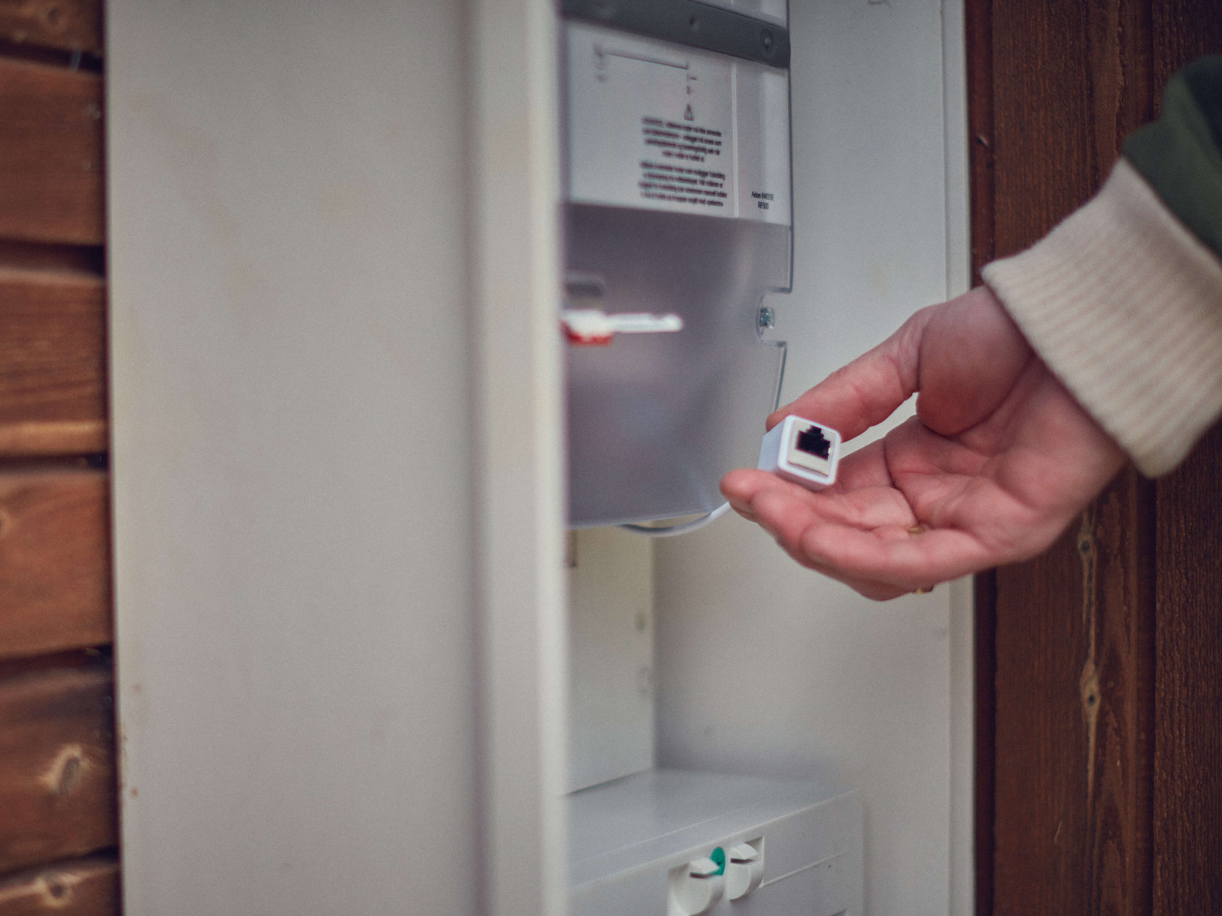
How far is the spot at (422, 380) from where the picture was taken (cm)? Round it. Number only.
43
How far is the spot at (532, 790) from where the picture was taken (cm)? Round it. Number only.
41
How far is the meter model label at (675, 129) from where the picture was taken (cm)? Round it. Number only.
57
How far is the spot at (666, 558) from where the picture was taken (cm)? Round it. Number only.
73
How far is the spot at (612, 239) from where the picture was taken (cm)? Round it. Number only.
55
